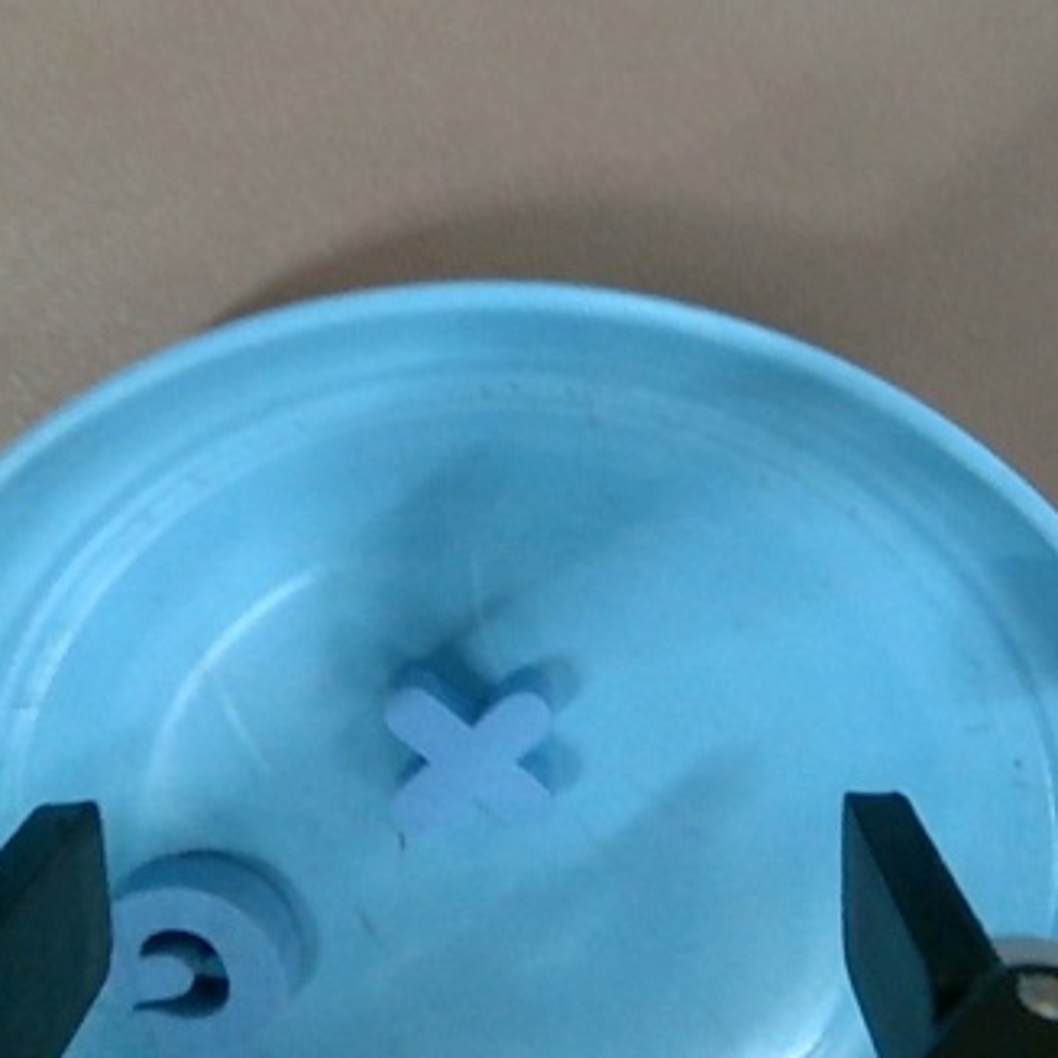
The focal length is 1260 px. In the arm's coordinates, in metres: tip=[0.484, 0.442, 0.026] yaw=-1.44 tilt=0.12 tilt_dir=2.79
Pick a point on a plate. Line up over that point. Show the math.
Plate: at (810, 522)
Spot straight below the gripper: (489, 745)
Error right in the picture ~ 0.046 m
Error up in the picture ~ 0.033 m
Picture right, in the arm's axes = (cos(yaw), sin(yaw)) = (cos(-1.44), sin(-1.44)) = (0.130, -0.991)
Picture up, in the arm's axes = (-sin(yaw), cos(yaw)) = (0.991, 0.130)
Move = error right * picture right + error up * picture up = 0.046 * (0.130, -0.991) + 0.033 * (0.991, 0.130) = (0.039, -0.041) m
Target = tip + move = (0.484, 0.442) + (0.039, -0.041) = (0.523, 0.401) m
Length of the move = sqrt(0.039**2 + (-0.041)**2) = 0.057 m
Lined up before moving (within 0.02 m)? 0.057 >= 0.02, so no
